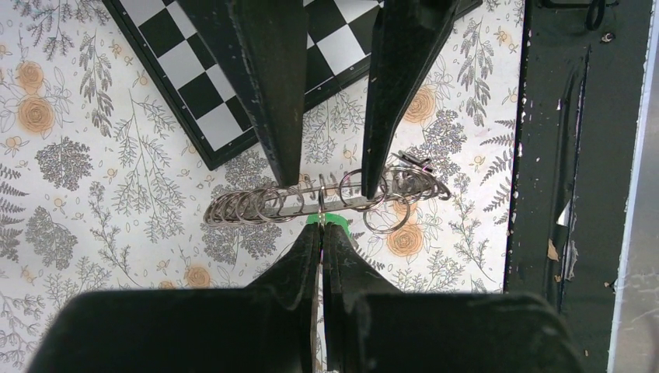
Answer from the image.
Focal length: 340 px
<question>Estimate the camera's range to the surface at (x=616, y=282).</question>
<answer>Around 36.9 centimeters</answer>
<question>Checking: how far is the surface at (x=591, y=123) from my camera right now?</question>
<answer>Around 34.8 centimeters</answer>
<question>camera to the surface at (x=369, y=96) distance pls</question>
<answer>Around 10.1 centimeters</answer>
<question>Looking at this photo, what's the depth of the surface at (x=160, y=151)?</question>
<answer>Around 36.5 centimeters</answer>
<question>How far away from the viewer does the surface at (x=151, y=221) sit?</question>
<answer>Around 37.5 centimeters</answer>
<question>Q: distance between the surface at (x=160, y=151) and the surface at (x=591, y=123)?</question>
<answer>Around 46.2 centimeters</answer>
